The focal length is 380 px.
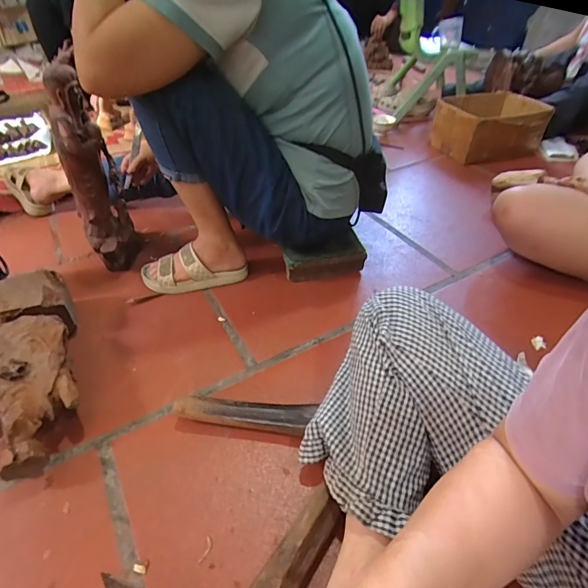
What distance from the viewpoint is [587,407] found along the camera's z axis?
23.4cm

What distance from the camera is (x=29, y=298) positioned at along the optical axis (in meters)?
0.68

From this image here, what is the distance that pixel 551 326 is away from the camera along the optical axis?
74.0cm

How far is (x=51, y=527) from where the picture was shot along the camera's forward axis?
1.616ft

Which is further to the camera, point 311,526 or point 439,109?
point 439,109

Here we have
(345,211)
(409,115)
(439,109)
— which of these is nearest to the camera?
(345,211)

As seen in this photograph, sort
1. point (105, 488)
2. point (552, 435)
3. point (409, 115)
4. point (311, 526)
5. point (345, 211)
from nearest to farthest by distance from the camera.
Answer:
point (552, 435)
point (311, 526)
point (105, 488)
point (345, 211)
point (409, 115)

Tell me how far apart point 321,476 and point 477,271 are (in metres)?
0.62

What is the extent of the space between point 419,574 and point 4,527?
0.54 meters

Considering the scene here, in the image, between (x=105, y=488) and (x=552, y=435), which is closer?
(x=552, y=435)

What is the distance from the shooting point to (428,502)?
0.28 metres

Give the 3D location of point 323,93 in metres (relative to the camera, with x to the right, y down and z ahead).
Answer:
(0.049, -0.333, 0.632)

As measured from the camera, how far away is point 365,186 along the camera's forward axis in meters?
0.75

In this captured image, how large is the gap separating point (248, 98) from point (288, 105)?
0.07m

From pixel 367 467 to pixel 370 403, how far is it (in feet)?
0.24

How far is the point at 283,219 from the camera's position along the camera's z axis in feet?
2.27

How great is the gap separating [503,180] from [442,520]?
112.5 centimetres

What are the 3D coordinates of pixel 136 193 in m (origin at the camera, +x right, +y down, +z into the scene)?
(-0.439, -0.280, 1.064)

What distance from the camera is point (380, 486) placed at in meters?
0.45

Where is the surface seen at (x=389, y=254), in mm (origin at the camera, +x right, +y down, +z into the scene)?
(237, -98, 944)

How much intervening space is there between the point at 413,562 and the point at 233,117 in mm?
597

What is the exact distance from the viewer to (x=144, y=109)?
0.56m

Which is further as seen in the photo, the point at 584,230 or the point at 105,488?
the point at 584,230
